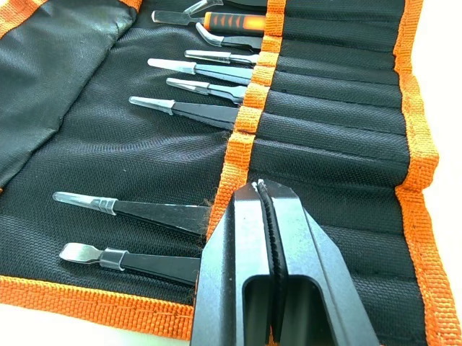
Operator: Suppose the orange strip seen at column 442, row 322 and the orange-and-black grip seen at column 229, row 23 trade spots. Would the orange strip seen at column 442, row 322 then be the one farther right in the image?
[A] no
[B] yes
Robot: [A] no
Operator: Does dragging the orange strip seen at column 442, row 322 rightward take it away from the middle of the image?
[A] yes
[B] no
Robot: [A] yes
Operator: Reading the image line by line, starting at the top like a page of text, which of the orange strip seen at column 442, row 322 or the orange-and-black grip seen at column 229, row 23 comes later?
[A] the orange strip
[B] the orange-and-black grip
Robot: [A] the orange strip
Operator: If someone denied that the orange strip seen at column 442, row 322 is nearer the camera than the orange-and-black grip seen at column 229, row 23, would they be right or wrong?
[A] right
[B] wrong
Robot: [B] wrong
